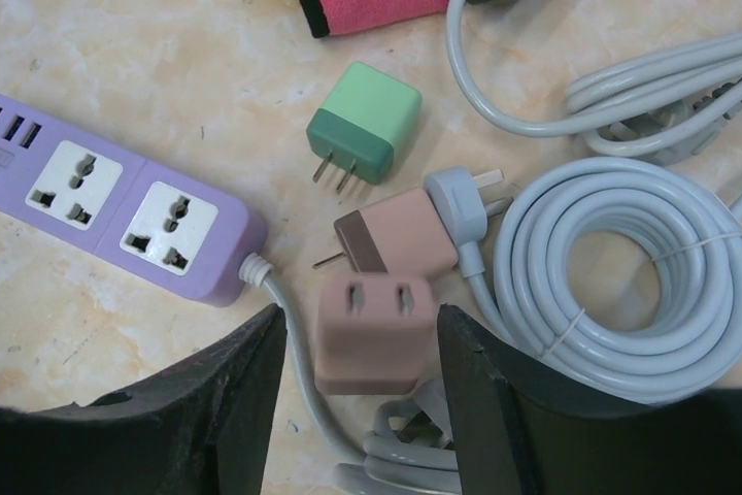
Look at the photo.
1. From the camera's view, which way should the gripper move to get away from the socket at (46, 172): right or left?
right
2. If a scanner moves across this frame right to left, which of the plug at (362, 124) or the socket gets scanned earlier?
the plug
